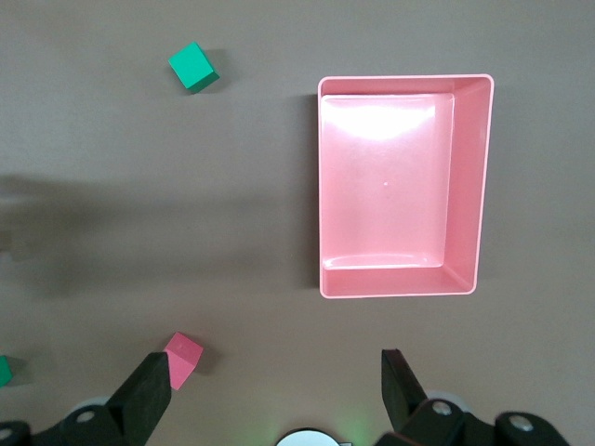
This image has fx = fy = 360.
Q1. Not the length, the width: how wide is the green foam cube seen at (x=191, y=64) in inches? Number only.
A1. 1.9

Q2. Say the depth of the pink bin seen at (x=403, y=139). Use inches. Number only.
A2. 23.5

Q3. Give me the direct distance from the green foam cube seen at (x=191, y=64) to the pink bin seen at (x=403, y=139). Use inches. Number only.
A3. 13.9

